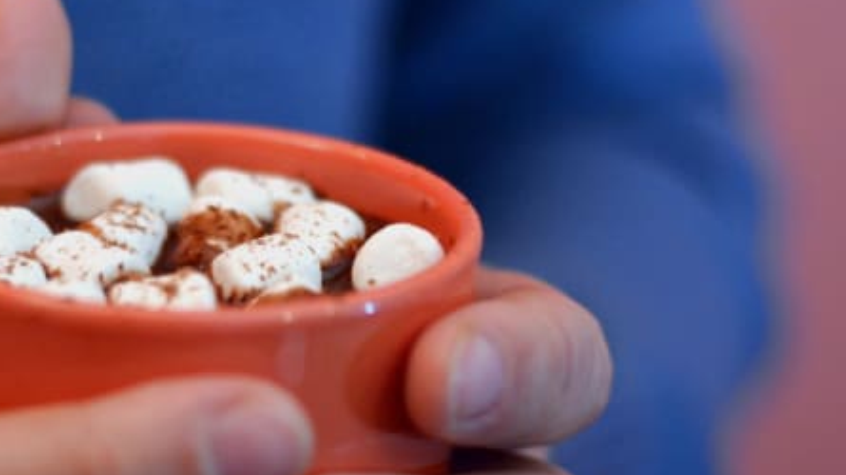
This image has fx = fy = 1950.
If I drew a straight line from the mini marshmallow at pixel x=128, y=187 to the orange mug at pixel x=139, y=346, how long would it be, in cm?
~7 centimetres
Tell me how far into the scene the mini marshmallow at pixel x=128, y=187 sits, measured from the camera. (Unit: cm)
Close to 29 centimetres.
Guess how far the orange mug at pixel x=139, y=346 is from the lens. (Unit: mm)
Depth: 233 millimetres.
